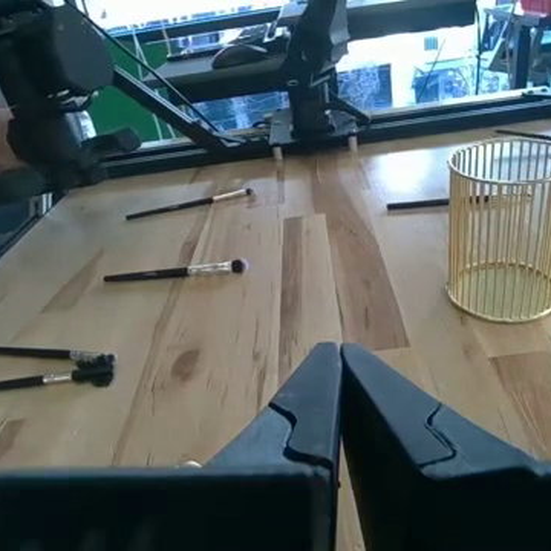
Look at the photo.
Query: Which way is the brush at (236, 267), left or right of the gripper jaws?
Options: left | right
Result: left
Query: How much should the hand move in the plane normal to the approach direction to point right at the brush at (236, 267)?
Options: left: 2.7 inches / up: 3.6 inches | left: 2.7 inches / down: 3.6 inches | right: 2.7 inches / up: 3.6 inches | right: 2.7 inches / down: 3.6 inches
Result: left: 2.7 inches / down: 3.6 inches
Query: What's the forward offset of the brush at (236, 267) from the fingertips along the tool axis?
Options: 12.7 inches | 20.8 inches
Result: 12.7 inches
